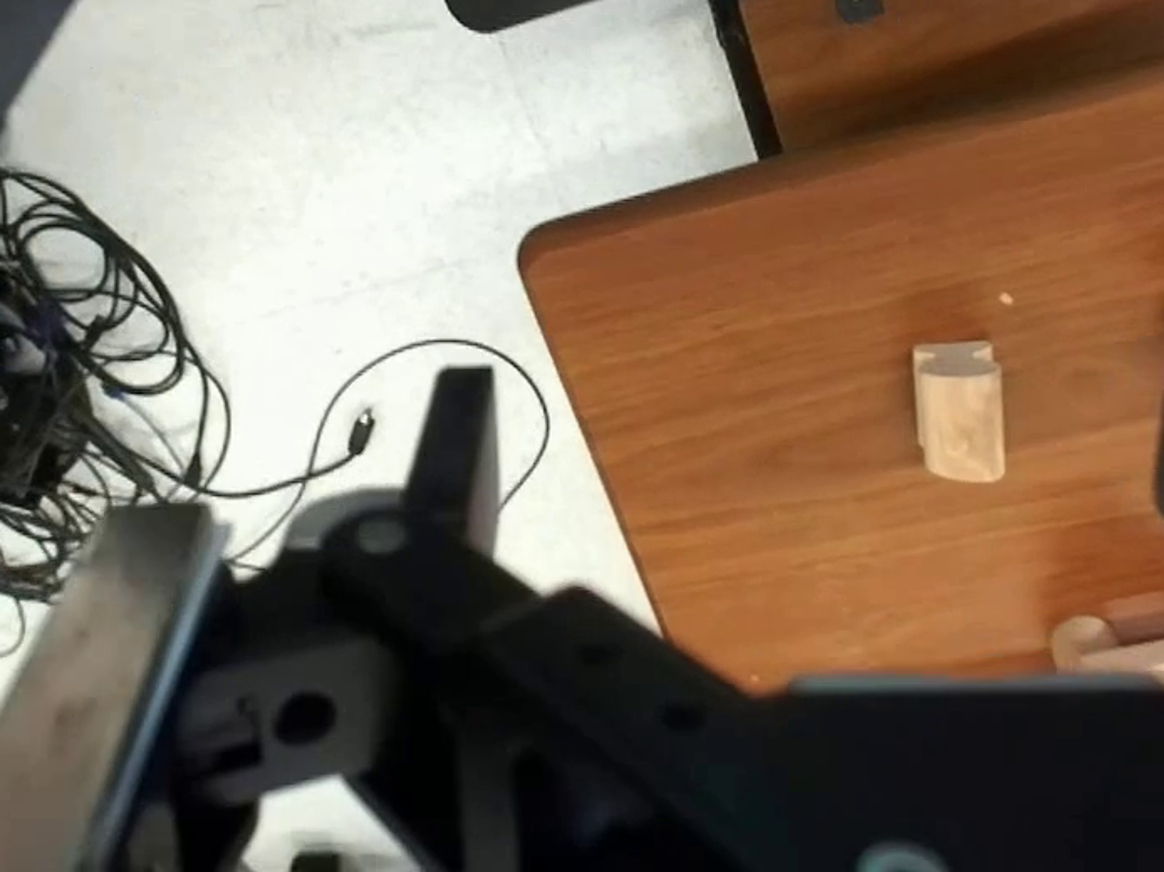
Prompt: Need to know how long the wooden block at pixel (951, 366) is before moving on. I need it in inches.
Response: 2.2 inches

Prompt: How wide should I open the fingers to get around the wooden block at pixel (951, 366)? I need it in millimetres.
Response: 34 millimetres

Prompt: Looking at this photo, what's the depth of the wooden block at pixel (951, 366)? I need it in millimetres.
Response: 511 millimetres

